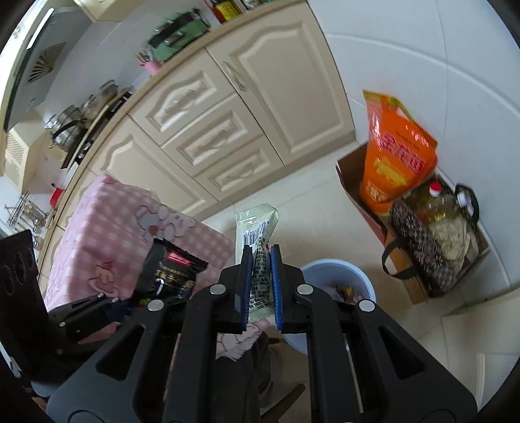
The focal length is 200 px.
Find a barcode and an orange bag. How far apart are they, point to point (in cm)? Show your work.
Barcode: at (252, 235), depth ≈ 13.4 cm
Orange bag: at (401, 156), depth ≈ 46.0 cm
Offset in the image plane ≈ 43.1 cm
Depth offset = 46.0 - 13.4 = 32.6 cm
Distance = √(offset in the image plane² + depth offset²) = √(43.1² + 32.6²) = 54.0 cm
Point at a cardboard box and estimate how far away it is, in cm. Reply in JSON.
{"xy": [351, 166], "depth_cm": 72.0}
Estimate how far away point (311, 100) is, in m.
0.751
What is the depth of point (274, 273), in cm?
9.3
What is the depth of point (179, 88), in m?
0.620
